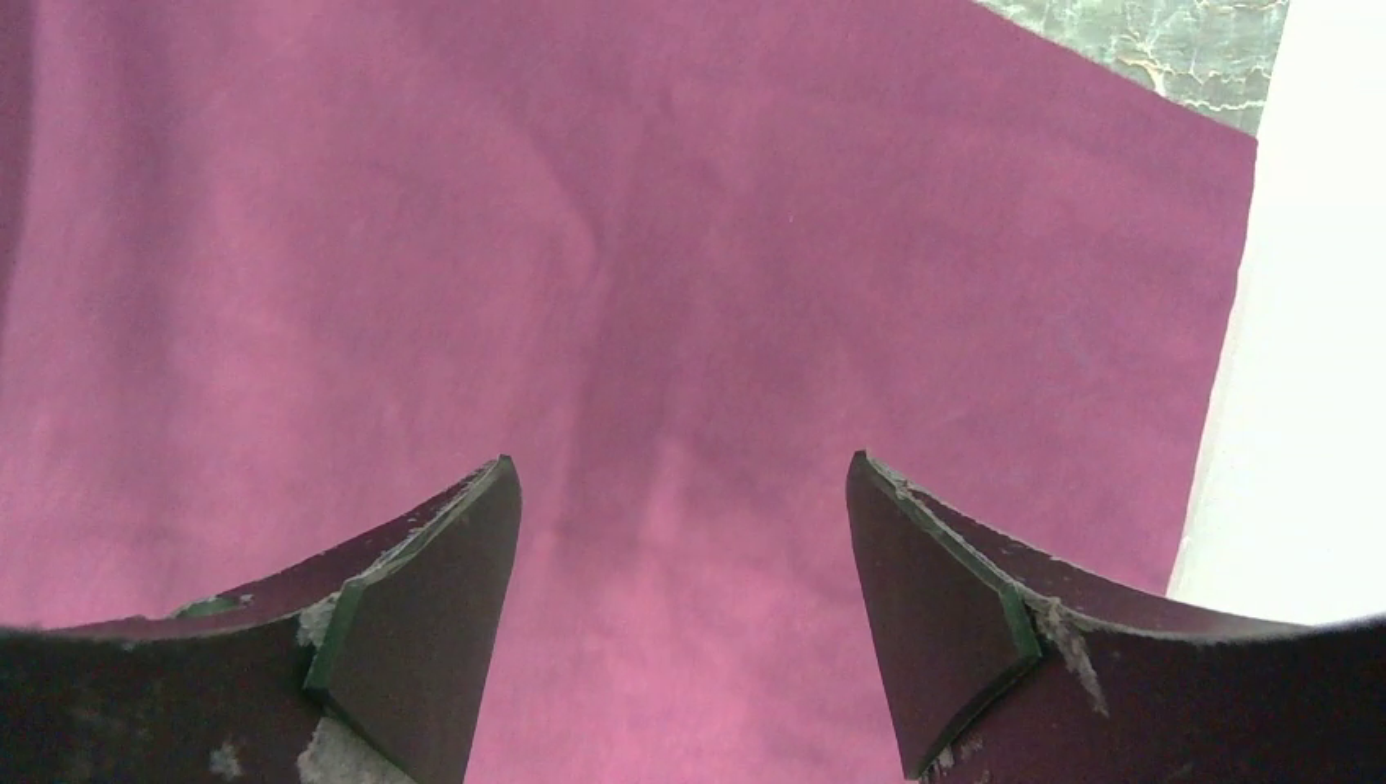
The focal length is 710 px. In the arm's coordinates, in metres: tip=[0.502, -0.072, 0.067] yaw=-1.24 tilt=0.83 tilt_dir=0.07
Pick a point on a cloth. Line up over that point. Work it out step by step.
Cloth: pixel (666, 245)
Where the gripper would land: (630, 435)
Offset right in the picture ≈ 0.010 m
Offset up in the picture ≈ 0.054 m
Picture right, in the arm's axes = (cos(yaw), sin(yaw)) = (cos(-1.24), sin(-1.24)) = (0.325, -0.946)
Picture up, in the arm's axes = (-sin(yaw), cos(yaw)) = (0.946, 0.325)
Move = offset right × picture right + offset up × picture up = 0.010 × (0.325, -0.946) + 0.054 × (0.946, 0.325) = (0.054, 0.008) m
Target = tip + move = (0.502, -0.072) + (0.054, 0.008) = (0.556, -0.064) m
Length of the move = √(0.054² + 0.008²) = 0.055 m
Lined up before the move (within 0.02 m)? 0.055 ≥ 0.02, so no
